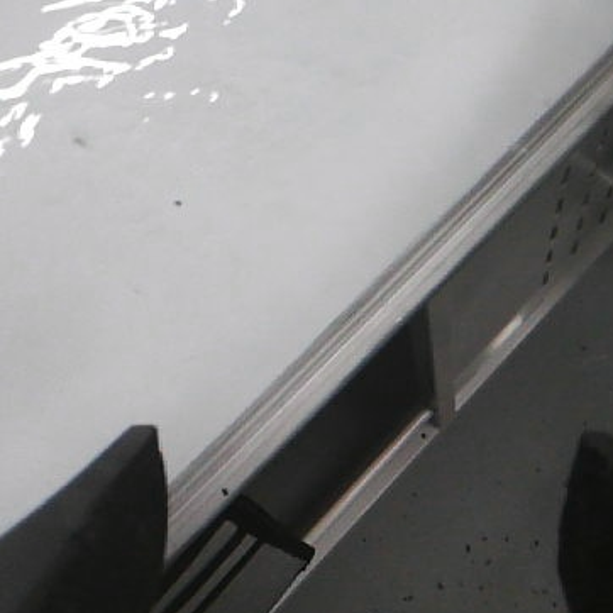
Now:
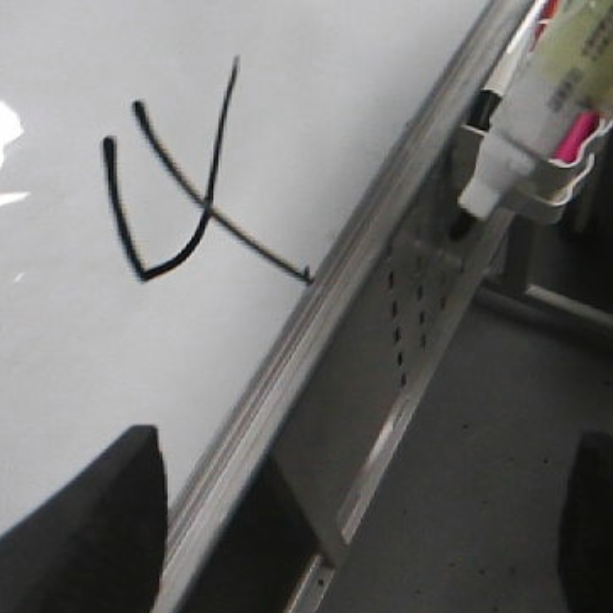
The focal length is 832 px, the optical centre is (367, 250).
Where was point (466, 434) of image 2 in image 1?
[582, 356]
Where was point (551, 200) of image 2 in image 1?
out of view
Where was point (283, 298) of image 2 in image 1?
[487, 145]
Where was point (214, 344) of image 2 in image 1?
[419, 168]
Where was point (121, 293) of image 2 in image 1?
[356, 100]
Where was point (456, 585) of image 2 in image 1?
[536, 488]
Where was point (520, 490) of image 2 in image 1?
out of view
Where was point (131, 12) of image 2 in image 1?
out of view
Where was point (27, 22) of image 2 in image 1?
out of view
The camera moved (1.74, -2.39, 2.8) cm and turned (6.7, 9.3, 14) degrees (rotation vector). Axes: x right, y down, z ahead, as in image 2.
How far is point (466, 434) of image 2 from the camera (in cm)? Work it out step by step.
Match in image 1: (582, 356)
Lens distortion: small
With the camera's turn undone = (582, 356) rotated by (-6.7, -9.3, -14) degrees = (477, 412)
Disparity in y = 412 - 434 = -22 px
Pixels from centre = 412 - 250 = 162 px
Depth = (focal length * move down - pixels from centre * move ahead) / disparity = (832 * (-2.39) - 162 * 2.8) / (-22) = (-1988.48 - 453.6) / (-22) = -2442.08 / (-22) = 111.0 cm
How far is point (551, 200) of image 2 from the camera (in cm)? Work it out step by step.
Match in image 1: out of view, so can't triangulate
Depth ≈ 53.0 cm
